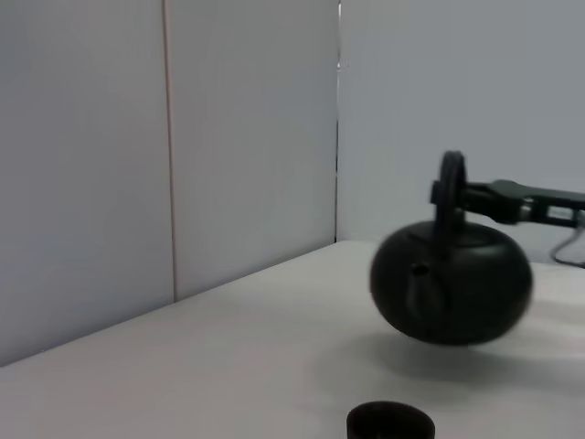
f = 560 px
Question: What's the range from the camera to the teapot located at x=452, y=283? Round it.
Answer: Somewhere near 0.40 meters.

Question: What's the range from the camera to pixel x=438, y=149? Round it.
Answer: Somewhere near 0.88 meters.

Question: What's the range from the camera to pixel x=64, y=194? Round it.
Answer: Somewhere near 0.51 meters.

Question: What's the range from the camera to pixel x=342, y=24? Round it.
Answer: Somewhere near 0.92 meters.

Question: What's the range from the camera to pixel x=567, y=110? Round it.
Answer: Somewhere near 0.78 meters.

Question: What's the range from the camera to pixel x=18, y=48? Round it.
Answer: Somewhere near 0.46 meters.

